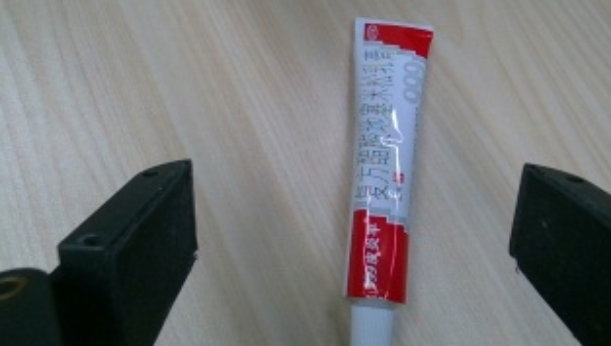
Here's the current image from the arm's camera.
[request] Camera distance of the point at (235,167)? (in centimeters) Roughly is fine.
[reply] 16 cm.
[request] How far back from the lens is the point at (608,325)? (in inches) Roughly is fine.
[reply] 3 in.
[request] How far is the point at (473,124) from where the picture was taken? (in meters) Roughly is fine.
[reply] 0.18 m.
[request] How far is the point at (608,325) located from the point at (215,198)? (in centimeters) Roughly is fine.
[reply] 12 cm.
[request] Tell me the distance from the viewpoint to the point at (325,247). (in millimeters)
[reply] 162 mm.
